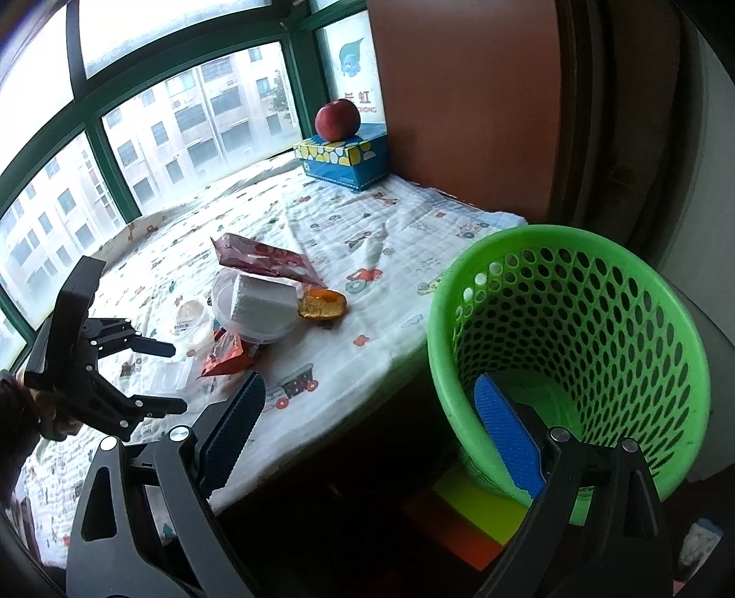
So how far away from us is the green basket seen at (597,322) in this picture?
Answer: Roughly 0.26 metres.
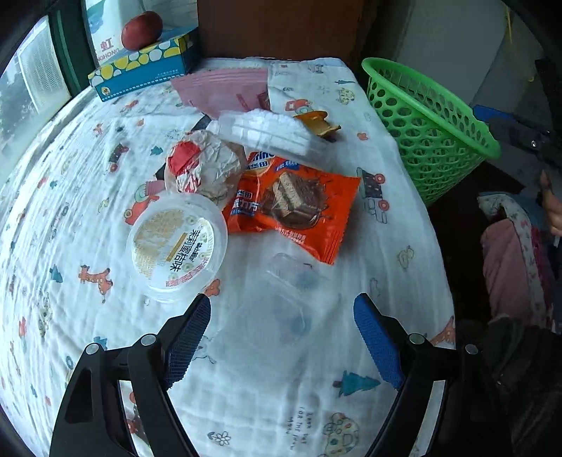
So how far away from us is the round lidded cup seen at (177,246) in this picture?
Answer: Roughly 0.12 metres.
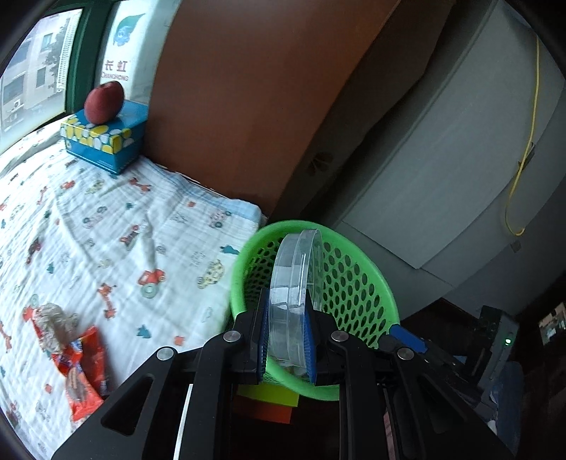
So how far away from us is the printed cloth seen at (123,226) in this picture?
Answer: Roughly 0.27 metres.
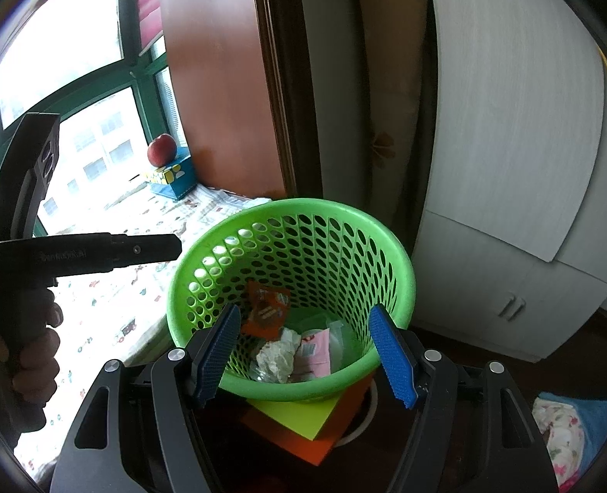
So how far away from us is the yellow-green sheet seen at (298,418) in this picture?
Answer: Roughly 0.32 metres.
